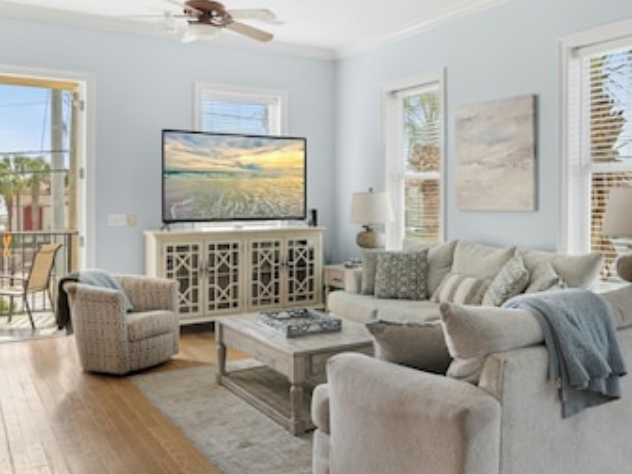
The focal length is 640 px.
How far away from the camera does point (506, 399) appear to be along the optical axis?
77.2 inches

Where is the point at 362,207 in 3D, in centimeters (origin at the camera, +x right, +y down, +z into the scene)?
(43, -27, 577)

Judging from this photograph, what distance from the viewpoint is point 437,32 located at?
17.8ft

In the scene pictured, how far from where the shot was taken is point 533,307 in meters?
2.09

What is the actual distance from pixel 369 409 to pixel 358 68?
492 cm

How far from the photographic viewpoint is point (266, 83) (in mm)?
6604

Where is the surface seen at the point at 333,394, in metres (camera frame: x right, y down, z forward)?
(0.08, 0.59, 2.47)

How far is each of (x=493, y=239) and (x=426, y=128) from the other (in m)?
1.41

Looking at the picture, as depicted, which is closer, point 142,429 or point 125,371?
point 142,429

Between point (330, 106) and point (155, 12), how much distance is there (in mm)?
2116

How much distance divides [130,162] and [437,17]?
3.05 m

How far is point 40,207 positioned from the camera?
733 centimetres

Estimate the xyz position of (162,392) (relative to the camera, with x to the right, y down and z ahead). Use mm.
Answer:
(-955, 976, 4309)

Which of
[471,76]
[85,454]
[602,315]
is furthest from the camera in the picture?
[471,76]

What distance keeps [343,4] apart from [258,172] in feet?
6.29

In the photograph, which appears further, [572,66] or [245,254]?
[245,254]

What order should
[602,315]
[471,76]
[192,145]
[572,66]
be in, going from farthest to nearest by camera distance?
1. [192,145]
2. [471,76]
3. [572,66]
4. [602,315]

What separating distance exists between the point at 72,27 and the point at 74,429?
3610 millimetres

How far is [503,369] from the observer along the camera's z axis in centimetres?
196

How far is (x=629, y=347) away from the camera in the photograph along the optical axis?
2295mm

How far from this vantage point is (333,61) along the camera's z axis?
22.8ft

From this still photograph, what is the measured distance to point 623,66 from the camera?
3.93 metres

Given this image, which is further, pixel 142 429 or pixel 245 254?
pixel 245 254
